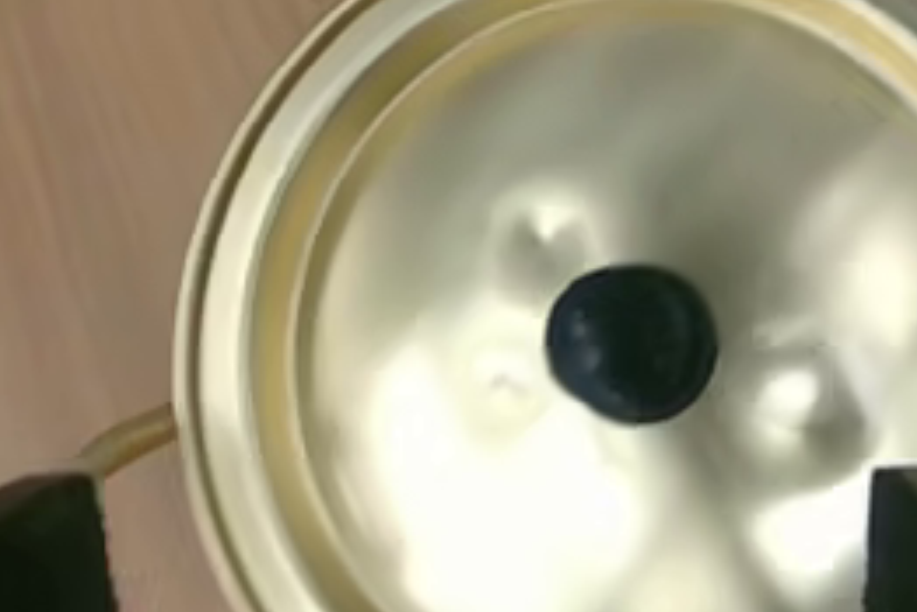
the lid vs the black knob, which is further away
Farther: the lid
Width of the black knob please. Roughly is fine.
About 0.03 m, judging by the image.
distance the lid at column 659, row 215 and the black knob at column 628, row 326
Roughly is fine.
Just about 0.04 m.
